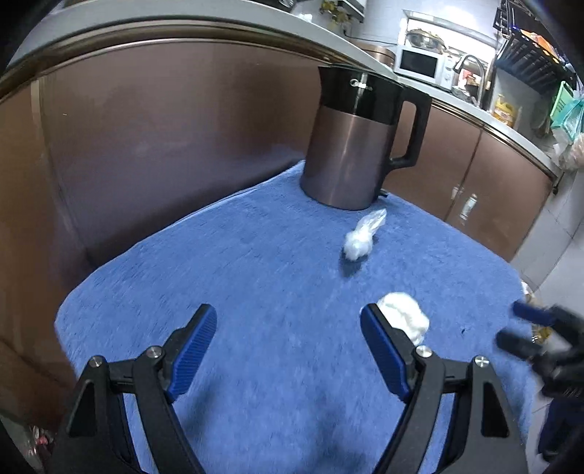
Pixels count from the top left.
Q1. What distance separates the tissue near (x=405, y=315) from the camera (centimetres)? Digits only.
A1. 18.8

Q2. distance camera point (x=364, y=314)
Report lengths in centimetres. Digits only.
A2. 11.0

Q3. Point (x=159, y=87) is how far from the camera (centimetres)? Digits only.
A3. 19.2

Q4. Could you check which is nearer to the camera, point (x=151, y=111) or point (x=323, y=156)?
A4. point (x=151, y=111)

